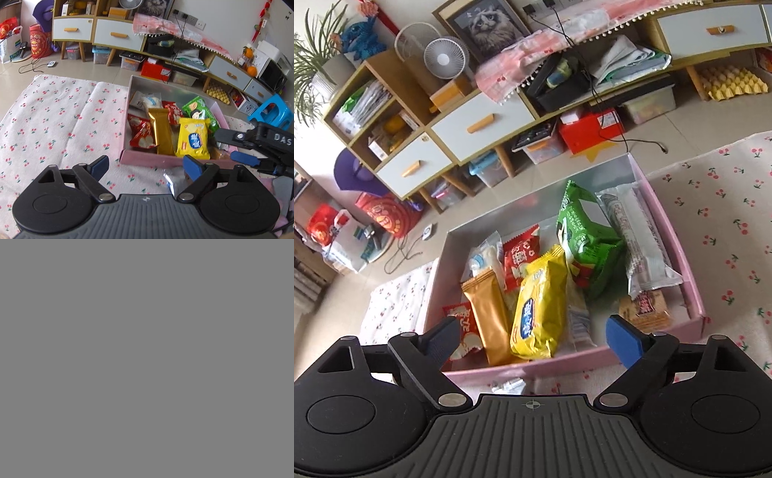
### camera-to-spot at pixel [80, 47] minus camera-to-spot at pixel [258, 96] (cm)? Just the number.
-18.3

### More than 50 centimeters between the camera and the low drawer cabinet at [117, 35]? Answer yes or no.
yes

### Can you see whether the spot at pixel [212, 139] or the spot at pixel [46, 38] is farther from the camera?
spot at pixel [46, 38]

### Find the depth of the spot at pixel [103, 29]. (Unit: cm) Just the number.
74.9

